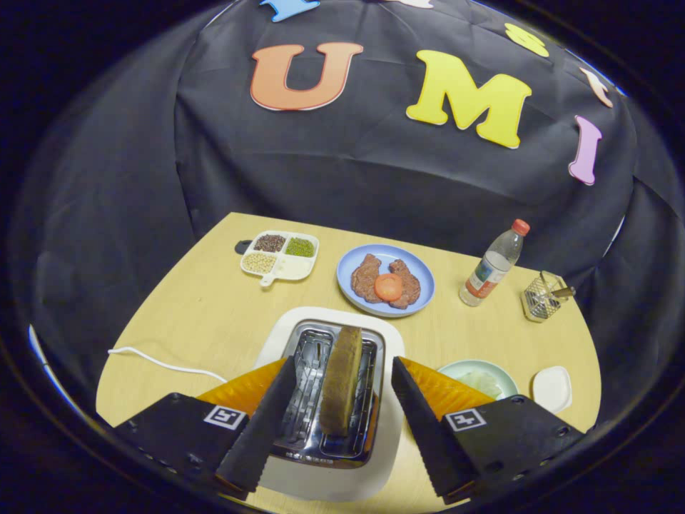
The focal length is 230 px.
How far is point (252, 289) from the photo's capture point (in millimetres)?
406

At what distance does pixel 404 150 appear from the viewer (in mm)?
542

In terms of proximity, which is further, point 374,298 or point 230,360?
point 374,298

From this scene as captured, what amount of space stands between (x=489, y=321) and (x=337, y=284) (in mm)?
341

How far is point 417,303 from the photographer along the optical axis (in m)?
0.41

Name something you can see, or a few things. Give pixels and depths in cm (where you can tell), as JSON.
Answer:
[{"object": "wooden table", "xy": [200, 315], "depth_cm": 33.7}, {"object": "small wire basket", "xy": [543, 297]}, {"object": "blue plate", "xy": [419, 300], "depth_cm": 41.8}, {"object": "clear bottle", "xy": [493, 266]}, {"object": "small white dish", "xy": [552, 388]}, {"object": "pale green bowl", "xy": [458, 369], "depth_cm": 28.9}]

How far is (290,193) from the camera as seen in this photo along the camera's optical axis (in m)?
0.64

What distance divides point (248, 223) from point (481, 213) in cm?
69.2

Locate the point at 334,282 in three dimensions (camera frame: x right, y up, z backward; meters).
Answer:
(-0.016, -0.057, -0.448)

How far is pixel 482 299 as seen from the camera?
0.41 meters

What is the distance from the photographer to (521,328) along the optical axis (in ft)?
1.24

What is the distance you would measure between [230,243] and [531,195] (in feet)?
2.94

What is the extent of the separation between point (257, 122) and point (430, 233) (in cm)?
64.6

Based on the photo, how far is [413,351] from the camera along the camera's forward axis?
33.7 centimetres

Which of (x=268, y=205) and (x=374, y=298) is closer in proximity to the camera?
(x=374, y=298)

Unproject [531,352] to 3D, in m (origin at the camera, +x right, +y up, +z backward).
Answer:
(0.404, -0.234, -0.320)

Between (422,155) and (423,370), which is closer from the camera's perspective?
(423,370)

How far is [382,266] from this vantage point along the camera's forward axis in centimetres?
48.9
